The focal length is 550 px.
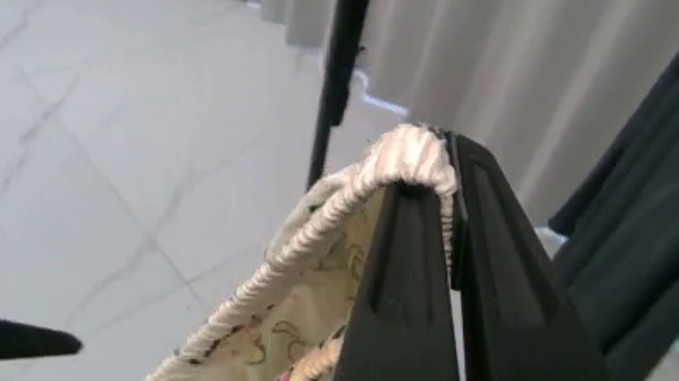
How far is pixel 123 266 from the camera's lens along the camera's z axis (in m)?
1.160

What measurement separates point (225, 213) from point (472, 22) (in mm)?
744

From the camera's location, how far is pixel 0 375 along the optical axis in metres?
0.993

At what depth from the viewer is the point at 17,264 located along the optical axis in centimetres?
112.9

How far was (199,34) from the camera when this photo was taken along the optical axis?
1777 millimetres

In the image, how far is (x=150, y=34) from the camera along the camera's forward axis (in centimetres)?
172.9

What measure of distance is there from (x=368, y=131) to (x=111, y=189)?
684 millimetres

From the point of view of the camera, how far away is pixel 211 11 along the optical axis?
188.6 cm

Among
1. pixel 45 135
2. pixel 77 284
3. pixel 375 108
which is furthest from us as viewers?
pixel 375 108

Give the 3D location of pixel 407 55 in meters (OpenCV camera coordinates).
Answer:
(0.191, -0.379, 1.522)

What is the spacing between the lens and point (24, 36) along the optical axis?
1.618 m

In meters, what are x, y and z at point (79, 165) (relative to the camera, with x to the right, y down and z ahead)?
(-0.593, -0.058, 1.324)

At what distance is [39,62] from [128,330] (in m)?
0.881

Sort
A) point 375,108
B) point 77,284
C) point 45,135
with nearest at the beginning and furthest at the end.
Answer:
point 77,284 → point 45,135 → point 375,108

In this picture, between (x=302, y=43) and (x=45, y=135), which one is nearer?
(x=45, y=135)

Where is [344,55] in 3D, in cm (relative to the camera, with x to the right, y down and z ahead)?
(0.8, -19.3, 78.4)

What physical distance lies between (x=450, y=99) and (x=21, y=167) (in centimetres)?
104.1

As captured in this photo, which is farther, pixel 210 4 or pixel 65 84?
pixel 210 4

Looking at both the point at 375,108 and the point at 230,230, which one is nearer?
the point at 230,230

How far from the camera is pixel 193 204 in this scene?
1.301 meters

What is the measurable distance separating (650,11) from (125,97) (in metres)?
1.280

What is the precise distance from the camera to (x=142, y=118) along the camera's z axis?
147.0 centimetres

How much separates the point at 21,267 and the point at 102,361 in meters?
0.267
